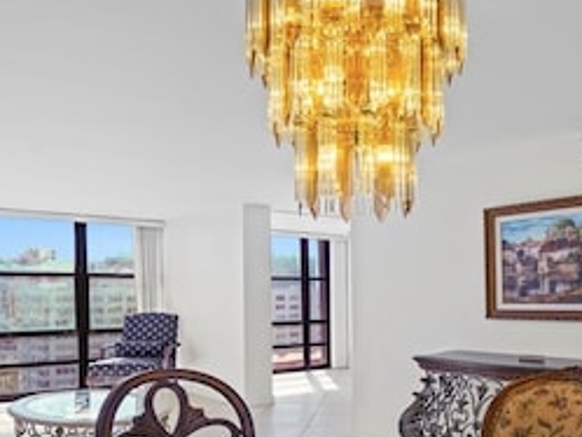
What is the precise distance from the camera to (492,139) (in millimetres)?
4088

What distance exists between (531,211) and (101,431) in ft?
9.61

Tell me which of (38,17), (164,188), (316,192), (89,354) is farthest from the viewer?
(89,354)

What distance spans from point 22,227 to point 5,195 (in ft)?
4.66

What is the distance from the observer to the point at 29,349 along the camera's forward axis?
25.2ft

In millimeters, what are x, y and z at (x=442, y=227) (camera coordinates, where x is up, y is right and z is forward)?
(-75, 1084, 4660)

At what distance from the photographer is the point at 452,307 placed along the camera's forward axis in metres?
4.54

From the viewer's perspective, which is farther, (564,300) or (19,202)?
(19,202)

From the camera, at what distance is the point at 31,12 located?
2.51 metres

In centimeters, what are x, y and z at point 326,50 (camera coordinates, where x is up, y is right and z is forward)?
(42, 10, 178)

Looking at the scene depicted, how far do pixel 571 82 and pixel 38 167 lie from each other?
380cm

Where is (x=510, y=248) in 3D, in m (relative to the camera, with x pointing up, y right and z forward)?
(-0.20, 1.41, 4.17)

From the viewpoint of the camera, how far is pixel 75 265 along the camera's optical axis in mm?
8068

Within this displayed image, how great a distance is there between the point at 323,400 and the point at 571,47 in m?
5.14

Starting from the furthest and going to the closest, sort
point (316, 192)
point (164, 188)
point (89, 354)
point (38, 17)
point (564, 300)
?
point (89, 354)
point (164, 188)
point (564, 300)
point (38, 17)
point (316, 192)

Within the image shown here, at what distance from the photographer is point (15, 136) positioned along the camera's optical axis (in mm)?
4279

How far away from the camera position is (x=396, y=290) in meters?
4.91

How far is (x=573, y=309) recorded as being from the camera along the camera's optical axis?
3794mm

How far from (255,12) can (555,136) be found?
2740mm

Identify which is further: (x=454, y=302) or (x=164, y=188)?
(x=164, y=188)

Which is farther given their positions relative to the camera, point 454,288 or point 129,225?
point 129,225

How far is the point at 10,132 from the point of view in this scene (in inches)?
164

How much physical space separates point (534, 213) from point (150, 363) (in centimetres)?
430
